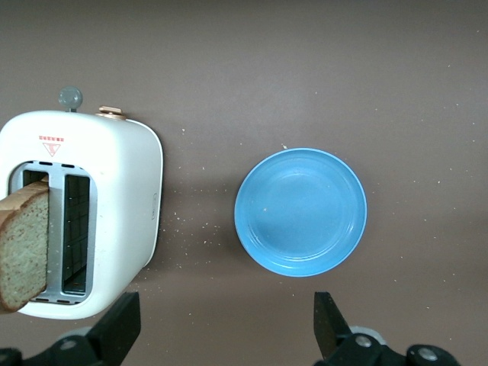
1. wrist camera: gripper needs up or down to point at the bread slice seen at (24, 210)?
Up.
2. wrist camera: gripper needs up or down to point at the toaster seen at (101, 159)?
Up.
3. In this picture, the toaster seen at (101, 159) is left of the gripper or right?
Left.
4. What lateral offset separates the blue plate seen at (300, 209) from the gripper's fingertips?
9.4cm to the right.
